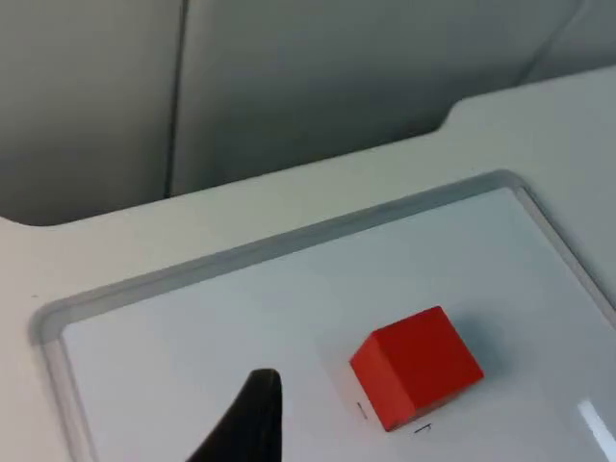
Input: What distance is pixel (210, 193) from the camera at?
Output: 45.4 centimetres
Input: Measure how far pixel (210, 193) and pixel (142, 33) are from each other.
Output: 12.4 centimetres
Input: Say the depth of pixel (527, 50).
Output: 59.5 centimetres
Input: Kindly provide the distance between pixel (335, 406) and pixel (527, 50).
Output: 42.1 centimetres
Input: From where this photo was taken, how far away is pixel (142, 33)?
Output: 38.6 centimetres
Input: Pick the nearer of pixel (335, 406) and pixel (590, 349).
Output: Pixel (335, 406)
